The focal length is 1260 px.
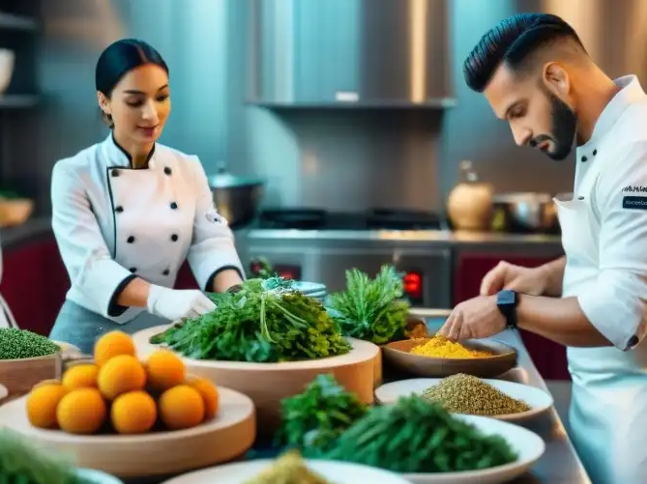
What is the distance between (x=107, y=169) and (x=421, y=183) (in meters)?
3.89

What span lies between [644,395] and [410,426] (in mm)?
947

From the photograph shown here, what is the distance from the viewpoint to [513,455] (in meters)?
1.99

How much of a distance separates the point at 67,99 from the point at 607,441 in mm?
4490

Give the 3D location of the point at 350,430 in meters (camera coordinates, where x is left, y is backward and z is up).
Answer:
(-0.04, -1.97, -0.29)

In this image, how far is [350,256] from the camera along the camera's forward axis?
5922 mm

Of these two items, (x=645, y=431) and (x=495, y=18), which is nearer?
(x=645, y=431)

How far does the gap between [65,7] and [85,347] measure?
11.9 feet

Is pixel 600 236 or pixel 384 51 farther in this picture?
pixel 384 51

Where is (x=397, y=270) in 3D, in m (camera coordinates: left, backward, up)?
(-0.35, -5.94, -0.13)

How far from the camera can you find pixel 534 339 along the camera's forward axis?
5.88m

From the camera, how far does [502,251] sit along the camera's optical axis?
592 cm

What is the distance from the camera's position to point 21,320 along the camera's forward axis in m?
5.92

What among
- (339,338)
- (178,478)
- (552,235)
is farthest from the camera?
(552,235)

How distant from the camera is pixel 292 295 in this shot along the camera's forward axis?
242cm

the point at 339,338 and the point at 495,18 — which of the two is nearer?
the point at 339,338

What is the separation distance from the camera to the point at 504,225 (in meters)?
6.12

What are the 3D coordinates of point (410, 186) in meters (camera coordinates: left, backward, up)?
(-0.48, -6.88, 0.30)

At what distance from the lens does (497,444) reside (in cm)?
198

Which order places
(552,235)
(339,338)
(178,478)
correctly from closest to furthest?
(178,478) → (339,338) → (552,235)

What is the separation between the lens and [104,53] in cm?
293

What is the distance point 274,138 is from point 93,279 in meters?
3.82

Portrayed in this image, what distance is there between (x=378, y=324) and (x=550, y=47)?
0.72 meters
